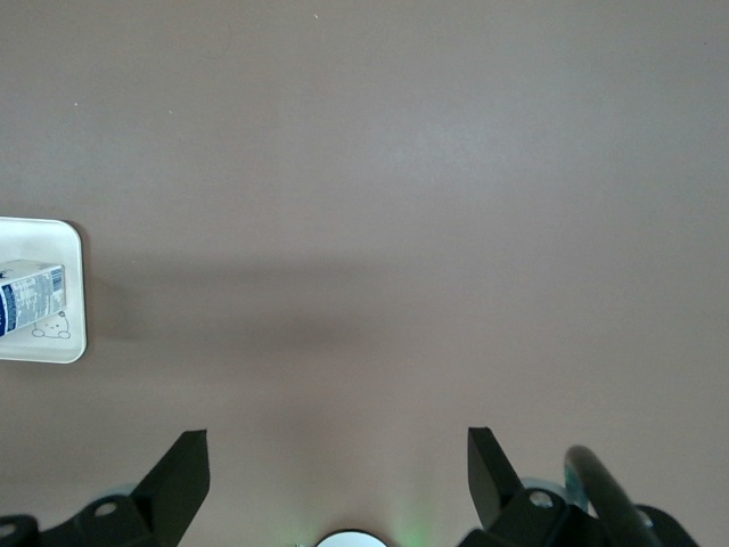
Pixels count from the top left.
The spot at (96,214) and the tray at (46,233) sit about 0.079 m from each other.
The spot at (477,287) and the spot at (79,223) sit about 0.590 m from each other.
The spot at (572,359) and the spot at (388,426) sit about 0.293 m from each other.
